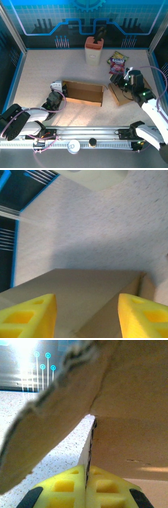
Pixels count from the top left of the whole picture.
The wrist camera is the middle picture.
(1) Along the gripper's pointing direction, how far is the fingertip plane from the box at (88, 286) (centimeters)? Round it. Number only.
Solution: 14
